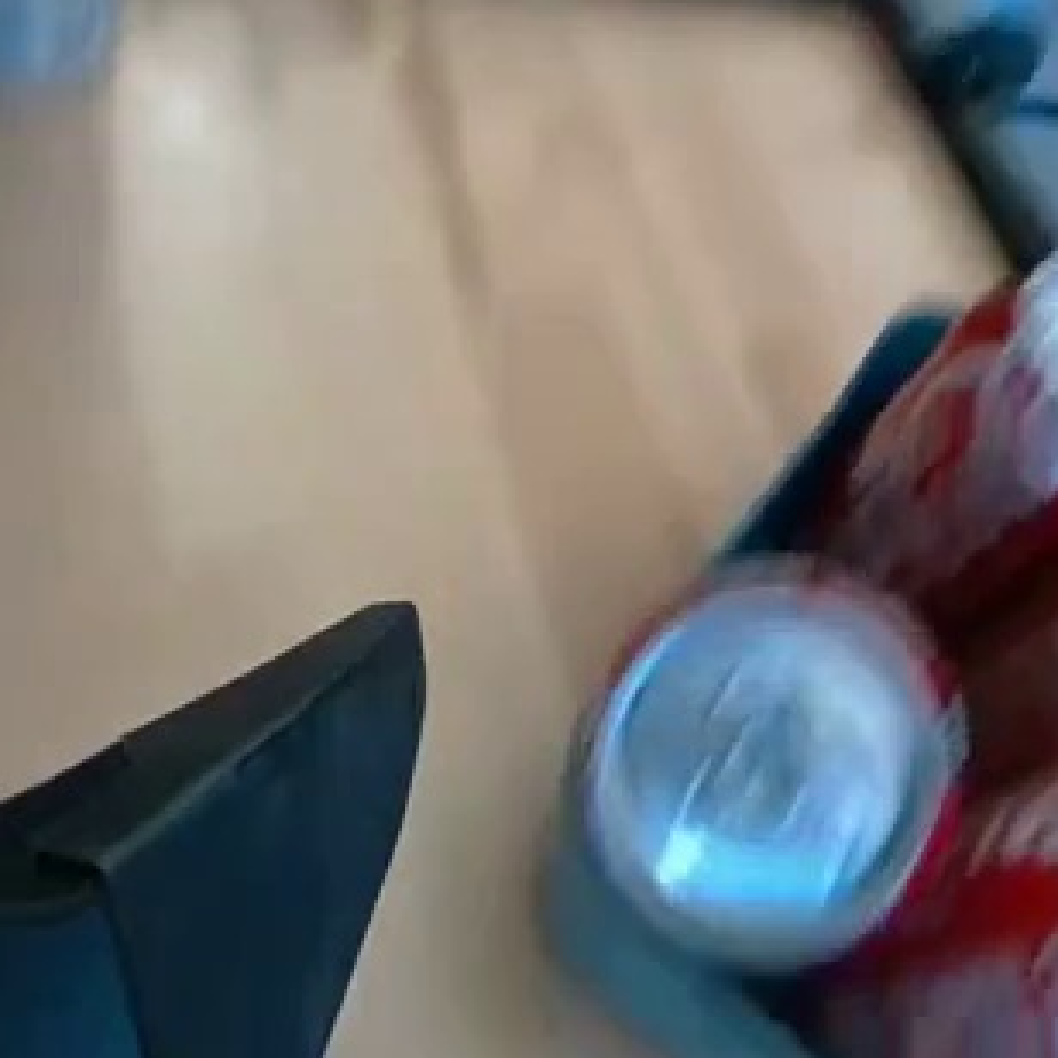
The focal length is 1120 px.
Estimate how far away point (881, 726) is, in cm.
19.0
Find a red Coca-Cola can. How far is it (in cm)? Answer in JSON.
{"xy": [1042, 413], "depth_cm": 24.6}
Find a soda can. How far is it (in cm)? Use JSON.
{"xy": [767, 767], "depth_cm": 18.5}
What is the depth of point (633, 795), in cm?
18.6
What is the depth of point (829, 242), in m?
0.438
